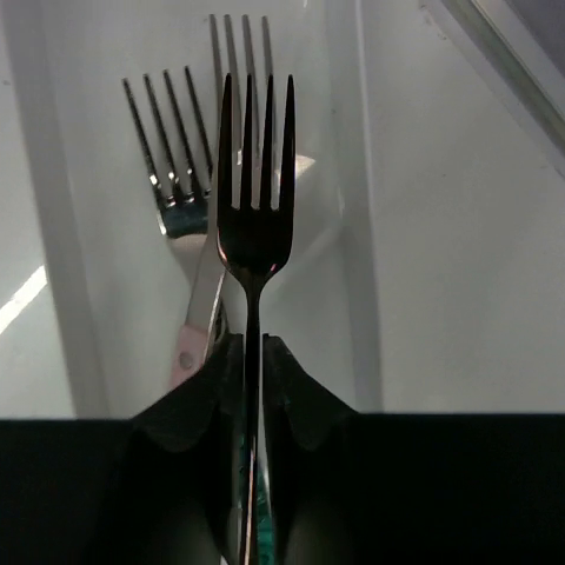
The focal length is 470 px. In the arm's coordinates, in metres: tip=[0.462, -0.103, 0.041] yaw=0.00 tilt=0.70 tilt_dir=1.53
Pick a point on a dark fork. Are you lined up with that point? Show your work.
Dark fork: at (254, 224)
Spot straight below the gripper: (251, 345)
Error right in the picture ≈ 0.001 m
Error up in the picture ≈ 0.038 m
Picture right, in the arm's axes = (cos(yaw), sin(yaw)) = (cos(0.00), sin(0.00)) = (1.000, 0.000)
Picture up, in the arm's axes = (-sin(yaw), cos(yaw)) = (0.000, 1.000)
Move = error right * picture right + error up * picture up = 0.001 * (1.000, 0.000) + 0.038 * (0.000, 1.000) = (0.001, 0.038) m
Goal = tip + move = (0.462, -0.103) + (0.001, 0.038) = (0.463, -0.065) m
Length of the move = sqrt(0.001^2 + 0.038^2) = 0.038 m
Lined up (within 0.02 m)? 0.038 >= 0.02, so no
